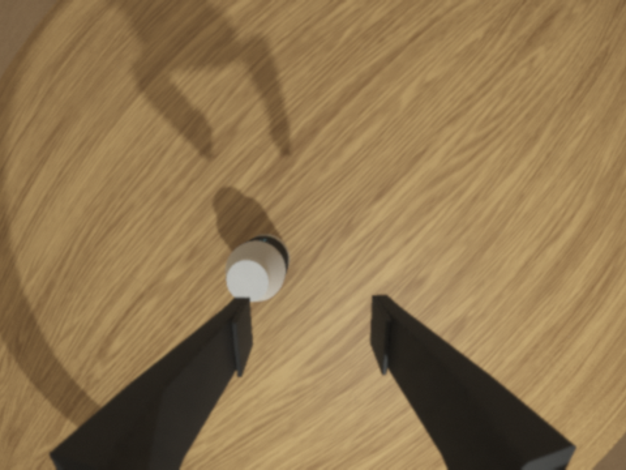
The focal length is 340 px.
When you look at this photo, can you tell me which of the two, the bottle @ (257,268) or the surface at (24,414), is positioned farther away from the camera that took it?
surface at (24,414)
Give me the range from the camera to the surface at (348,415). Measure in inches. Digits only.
13.6
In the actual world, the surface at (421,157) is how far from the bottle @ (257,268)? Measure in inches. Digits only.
7.8
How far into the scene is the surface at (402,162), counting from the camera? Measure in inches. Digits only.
12.5
